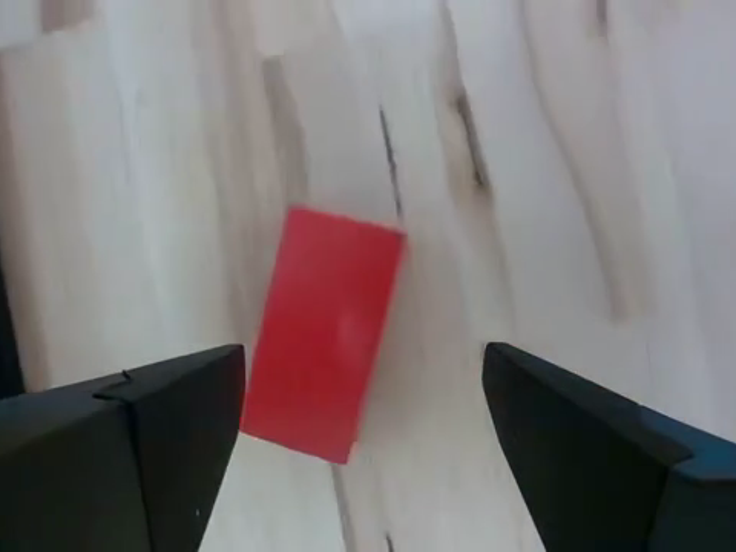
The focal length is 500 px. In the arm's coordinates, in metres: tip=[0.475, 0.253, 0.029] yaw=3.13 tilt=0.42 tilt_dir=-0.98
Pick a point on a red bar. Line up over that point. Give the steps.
Red bar: pixel (324, 356)
Where the gripper would land: (371, 358)
Error right in the picture ≈ -0.012 m
Error up in the picture ≈ 0.000 m
Picture right, in the arm's axes = (cos(yaw), sin(yaw)) = (cos(3.13), sin(3.13)) = (-1.000, 0.012)
Picture up, in the arm's axes = (-sin(yaw), cos(yaw)) = (-0.012, -1.000)
Move = error right · picture right + error up · picture up = -0.012 · (-1.000, 0.012) + 0.000 · (-0.012, -1.000) = (0.012, 0.000) m
Target = tip + move = (0.475, 0.253) + (0.012, 0.000) = (0.487, 0.253) m
Length of the move = √(0.012² + 0.000²) = 0.012 m
Lined up already (within 0.02 m)? 0.012 < 0.02, so yes
